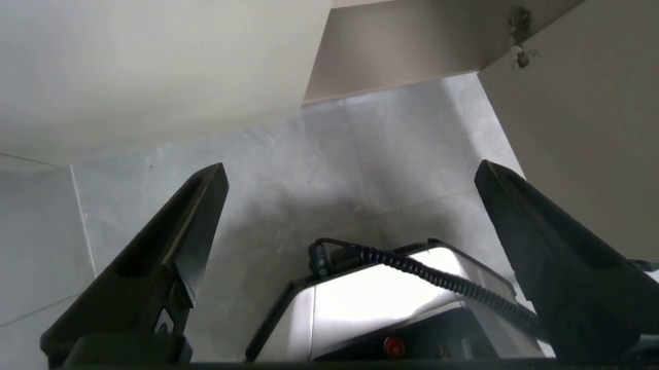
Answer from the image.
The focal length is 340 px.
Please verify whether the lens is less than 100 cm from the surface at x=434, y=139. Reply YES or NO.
YES
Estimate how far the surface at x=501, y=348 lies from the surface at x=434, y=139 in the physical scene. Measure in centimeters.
44.0
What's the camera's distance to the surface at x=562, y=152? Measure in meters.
0.557
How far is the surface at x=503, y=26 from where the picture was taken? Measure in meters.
0.576
